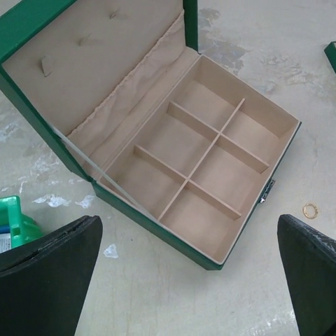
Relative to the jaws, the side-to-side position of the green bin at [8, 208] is 17.6cm left.
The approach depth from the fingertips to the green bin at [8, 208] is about 8.1cm.
